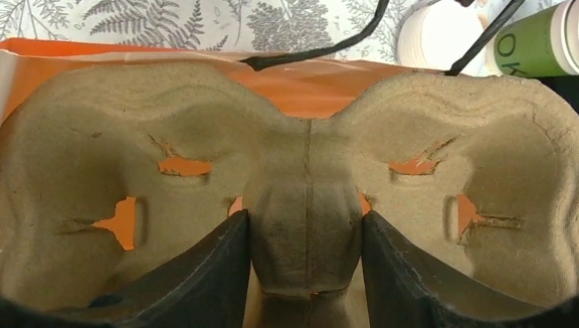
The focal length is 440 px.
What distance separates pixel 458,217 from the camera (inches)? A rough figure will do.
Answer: Somewhere near 7 inches.
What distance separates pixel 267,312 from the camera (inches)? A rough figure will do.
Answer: Somewhere near 6 inches.
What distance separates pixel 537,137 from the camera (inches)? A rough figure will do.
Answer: Somewhere near 6 inches.
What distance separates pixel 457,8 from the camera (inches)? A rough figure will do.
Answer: Somewhere near 18 inches.
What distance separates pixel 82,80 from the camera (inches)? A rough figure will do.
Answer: Somewhere near 5 inches.
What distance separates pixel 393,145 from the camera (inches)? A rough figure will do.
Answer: Somewhere near 6 inches.
